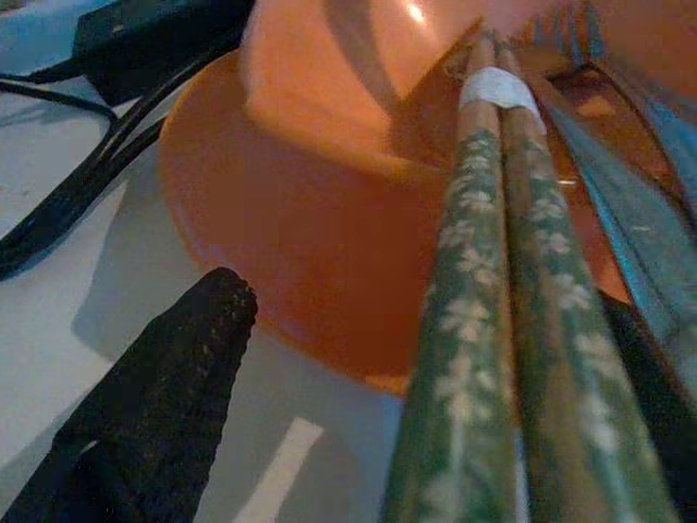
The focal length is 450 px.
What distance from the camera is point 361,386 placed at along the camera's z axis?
4.85 inches

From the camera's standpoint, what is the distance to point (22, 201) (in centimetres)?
21.1

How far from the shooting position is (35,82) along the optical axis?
0.822 ft

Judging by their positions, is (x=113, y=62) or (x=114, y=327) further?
(x=113, y=62)

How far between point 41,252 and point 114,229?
3.4cm

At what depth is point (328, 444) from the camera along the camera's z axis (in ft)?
0.386

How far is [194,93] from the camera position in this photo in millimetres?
179

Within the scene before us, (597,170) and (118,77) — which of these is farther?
(118,77)

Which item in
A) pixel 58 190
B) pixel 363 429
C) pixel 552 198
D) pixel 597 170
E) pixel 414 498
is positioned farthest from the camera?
pixel 58 190

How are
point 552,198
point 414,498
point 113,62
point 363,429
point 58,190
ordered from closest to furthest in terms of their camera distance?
point 414,498 → point 552,198 → point 363,429 → point 58,190 → point 113,62

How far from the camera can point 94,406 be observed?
0.199ft

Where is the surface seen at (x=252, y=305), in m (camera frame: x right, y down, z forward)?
(-0.022, 0.009, 0.097)

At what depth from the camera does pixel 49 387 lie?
14.7cm

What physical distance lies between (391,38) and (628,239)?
122 millimetres

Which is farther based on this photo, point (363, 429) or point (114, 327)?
point (114, 327)

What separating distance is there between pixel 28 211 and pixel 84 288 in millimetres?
67

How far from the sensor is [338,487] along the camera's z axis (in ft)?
0.368

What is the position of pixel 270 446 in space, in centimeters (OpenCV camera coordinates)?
(-2.3, 5.0, 12.1)

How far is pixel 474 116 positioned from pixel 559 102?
1.39 inches

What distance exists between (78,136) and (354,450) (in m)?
0.222

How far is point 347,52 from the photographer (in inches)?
5.94

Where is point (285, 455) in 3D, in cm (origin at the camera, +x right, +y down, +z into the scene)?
(-1.8, 5.2, 11.9)
